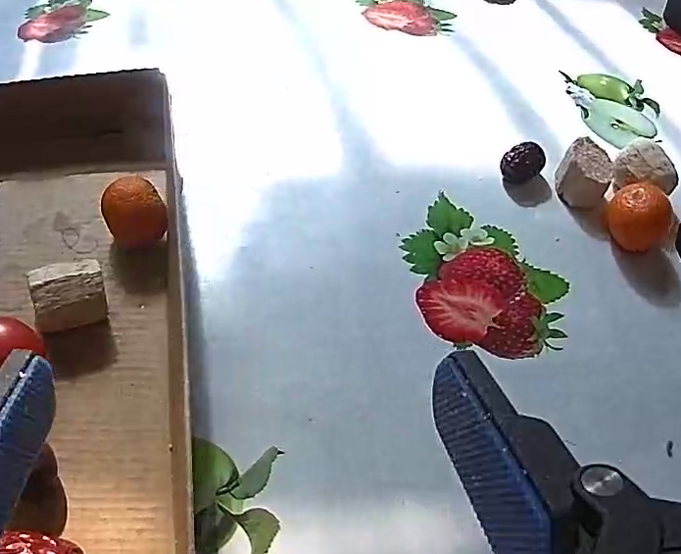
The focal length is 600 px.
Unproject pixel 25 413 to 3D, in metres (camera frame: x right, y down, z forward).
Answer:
(-0.057, 0.027, 0.099)

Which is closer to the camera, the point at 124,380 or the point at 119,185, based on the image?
the point at 124,380

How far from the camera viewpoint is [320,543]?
7.61 inches

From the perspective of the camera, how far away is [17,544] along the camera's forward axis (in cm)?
15.4

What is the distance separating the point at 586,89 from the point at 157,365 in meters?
0.326

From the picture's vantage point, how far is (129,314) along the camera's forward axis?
241mm

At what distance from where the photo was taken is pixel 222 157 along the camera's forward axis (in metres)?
0.308

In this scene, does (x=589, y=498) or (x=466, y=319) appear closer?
(x=589, y=498)

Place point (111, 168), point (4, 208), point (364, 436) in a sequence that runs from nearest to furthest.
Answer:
point (364, 436)
point (4, 208)
point (111, 168)

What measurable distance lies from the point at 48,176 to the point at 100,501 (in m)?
0.177

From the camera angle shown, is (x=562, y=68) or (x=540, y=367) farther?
(x=562, y=68)

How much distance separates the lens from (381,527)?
0.199m

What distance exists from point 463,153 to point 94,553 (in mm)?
264

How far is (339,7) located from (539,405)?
0.327 m

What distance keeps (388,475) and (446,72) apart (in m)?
0.265

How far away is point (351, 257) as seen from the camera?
27.3cm

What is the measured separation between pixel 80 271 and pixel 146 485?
87 mm

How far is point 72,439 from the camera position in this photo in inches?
7.96

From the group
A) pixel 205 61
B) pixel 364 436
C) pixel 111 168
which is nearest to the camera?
pixel 364 436

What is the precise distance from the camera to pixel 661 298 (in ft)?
0.886

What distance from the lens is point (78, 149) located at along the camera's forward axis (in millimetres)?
299

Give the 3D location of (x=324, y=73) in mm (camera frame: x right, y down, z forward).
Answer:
(-8, -127, 363)

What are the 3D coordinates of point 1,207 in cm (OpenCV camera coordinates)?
(-17.0, -3.2, 26.8)
